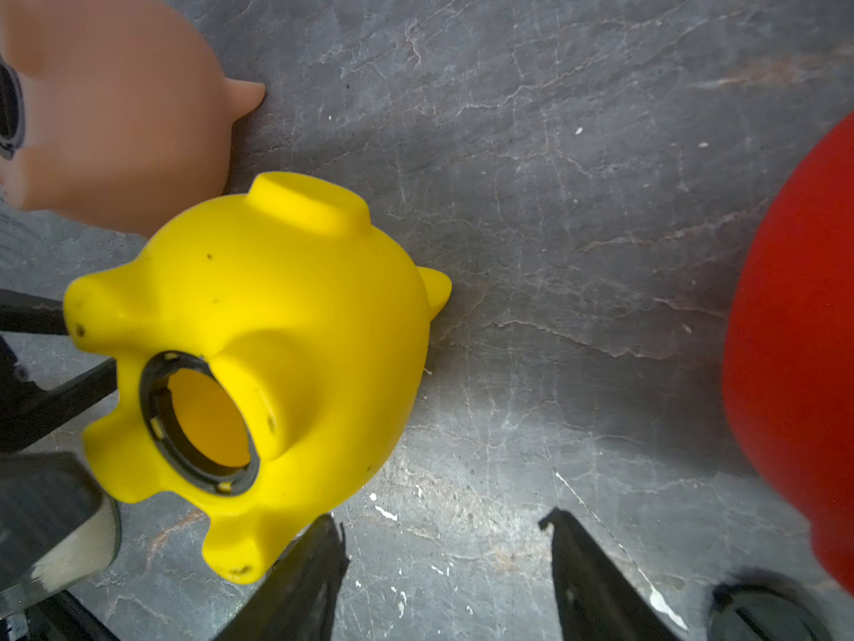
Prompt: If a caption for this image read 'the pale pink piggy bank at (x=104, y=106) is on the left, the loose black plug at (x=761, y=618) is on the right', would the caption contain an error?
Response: No

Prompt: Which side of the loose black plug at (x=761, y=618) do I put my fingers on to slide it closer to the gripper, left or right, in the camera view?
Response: Right

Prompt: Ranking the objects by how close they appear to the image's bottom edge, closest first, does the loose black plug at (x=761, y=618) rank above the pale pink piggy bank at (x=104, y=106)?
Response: Yes

